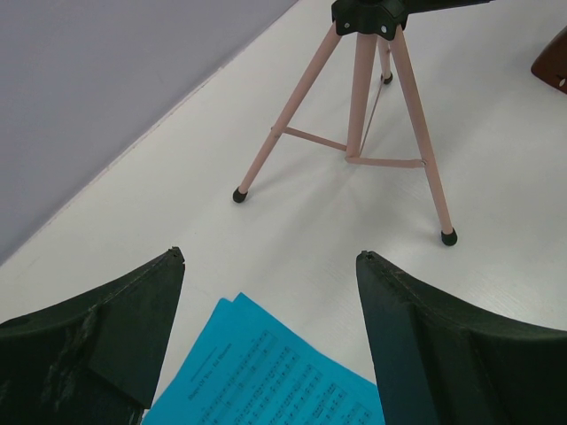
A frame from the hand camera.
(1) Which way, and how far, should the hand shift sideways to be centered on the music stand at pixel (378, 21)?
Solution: 8.3 cm to the right.
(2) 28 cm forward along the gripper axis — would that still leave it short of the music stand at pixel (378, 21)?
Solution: No.
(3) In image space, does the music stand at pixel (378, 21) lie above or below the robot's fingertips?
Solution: Above.
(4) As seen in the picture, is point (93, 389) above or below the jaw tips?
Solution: Below.
